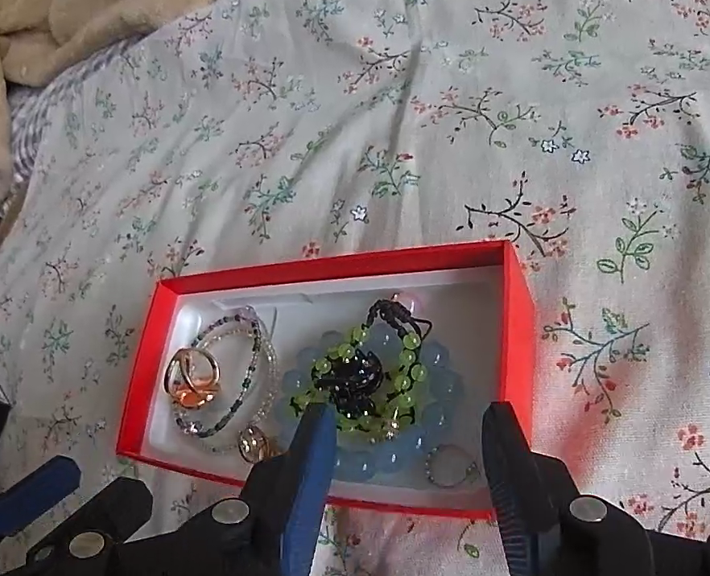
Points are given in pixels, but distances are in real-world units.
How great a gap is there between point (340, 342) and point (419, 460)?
0.058m

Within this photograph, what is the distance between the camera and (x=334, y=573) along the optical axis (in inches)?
7.86

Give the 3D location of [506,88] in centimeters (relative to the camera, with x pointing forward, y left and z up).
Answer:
(28.3, -9.3, 12.6)

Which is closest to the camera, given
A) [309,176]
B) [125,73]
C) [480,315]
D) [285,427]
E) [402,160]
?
[480,315]

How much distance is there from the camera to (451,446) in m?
0.159

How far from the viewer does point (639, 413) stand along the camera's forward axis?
167 mm

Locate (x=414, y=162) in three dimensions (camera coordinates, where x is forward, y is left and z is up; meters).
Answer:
(0.276, -0.033, 0.072)

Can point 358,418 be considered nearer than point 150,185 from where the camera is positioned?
Yes

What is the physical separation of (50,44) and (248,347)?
91.8 centimetres

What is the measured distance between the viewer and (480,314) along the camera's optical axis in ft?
0.568

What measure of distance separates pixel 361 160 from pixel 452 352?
6.47 inches

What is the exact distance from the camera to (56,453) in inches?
11.90

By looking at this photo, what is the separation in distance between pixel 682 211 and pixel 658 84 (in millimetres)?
96

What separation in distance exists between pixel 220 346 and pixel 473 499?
0.148 m

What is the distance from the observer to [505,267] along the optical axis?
0.161 m

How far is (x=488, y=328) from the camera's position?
16.9cm

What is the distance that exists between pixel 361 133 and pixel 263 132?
0.105m

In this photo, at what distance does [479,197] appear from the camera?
0.246 meters

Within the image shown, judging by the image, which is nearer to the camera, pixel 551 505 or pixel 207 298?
pixel 551 505

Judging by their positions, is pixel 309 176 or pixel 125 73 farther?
pixel 125 73

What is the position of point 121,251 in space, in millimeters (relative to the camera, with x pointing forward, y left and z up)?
(368, 190, 29)

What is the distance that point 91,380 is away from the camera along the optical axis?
31.9 cm

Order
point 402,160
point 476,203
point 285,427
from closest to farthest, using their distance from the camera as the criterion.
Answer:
point 285,427
point 476,203
point 402,160
